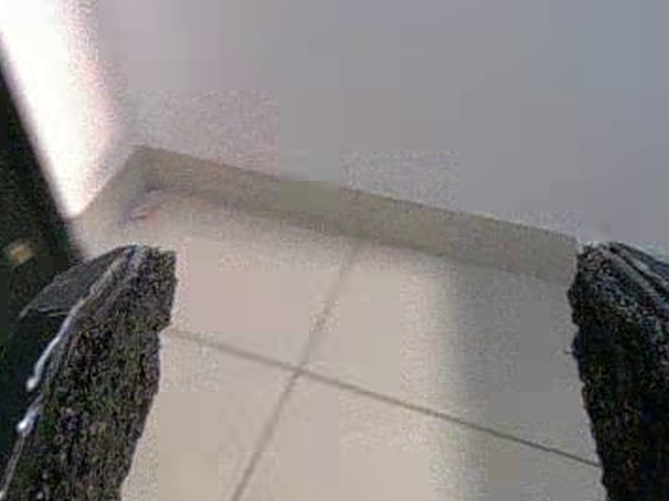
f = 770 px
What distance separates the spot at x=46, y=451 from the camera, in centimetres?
7.2 centimetres
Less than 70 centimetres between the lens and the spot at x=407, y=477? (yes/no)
no
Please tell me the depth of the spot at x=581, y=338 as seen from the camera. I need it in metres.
0.108 metres
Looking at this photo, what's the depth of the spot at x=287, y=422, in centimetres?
101.3 centimetres
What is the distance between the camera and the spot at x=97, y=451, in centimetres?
8.5 centimetres
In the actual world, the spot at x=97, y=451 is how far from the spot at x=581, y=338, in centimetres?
6.4 centimetres
